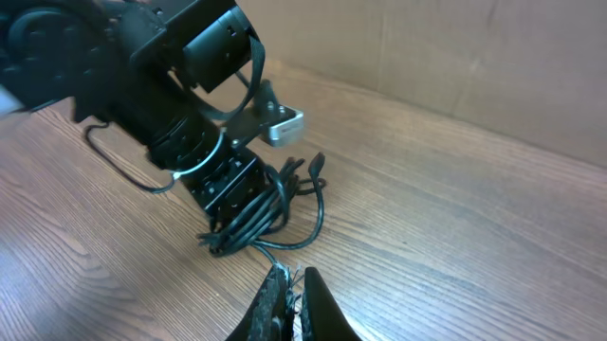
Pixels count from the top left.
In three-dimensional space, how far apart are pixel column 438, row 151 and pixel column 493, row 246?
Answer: 6.7 inches.
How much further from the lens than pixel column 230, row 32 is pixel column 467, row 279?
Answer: 7.2 inches.
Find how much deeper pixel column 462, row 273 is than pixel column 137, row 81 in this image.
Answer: 8.1 inches.
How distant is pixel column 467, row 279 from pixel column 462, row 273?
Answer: 0.4 inches.
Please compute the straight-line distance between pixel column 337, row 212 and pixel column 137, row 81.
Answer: 13.9 inches.
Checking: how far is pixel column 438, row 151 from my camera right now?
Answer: 20.2 inches.
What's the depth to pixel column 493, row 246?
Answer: 16.6 inches.
